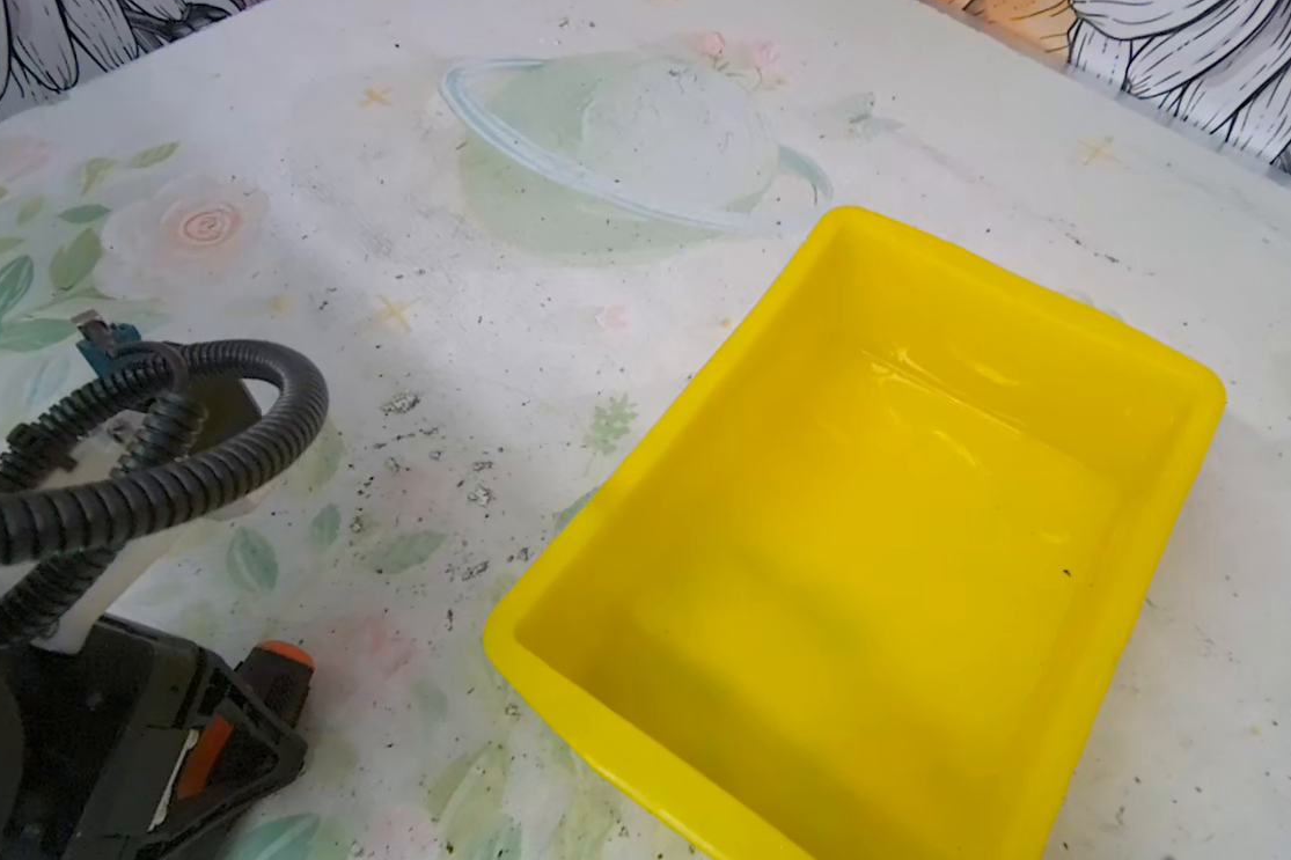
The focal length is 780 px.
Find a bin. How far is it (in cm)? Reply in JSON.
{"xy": [859, 585], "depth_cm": 33.8}
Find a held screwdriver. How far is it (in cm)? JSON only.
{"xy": [272, 668], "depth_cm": 30.5}
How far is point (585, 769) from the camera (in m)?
0.304
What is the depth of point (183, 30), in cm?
59.1
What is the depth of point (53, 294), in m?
0.423
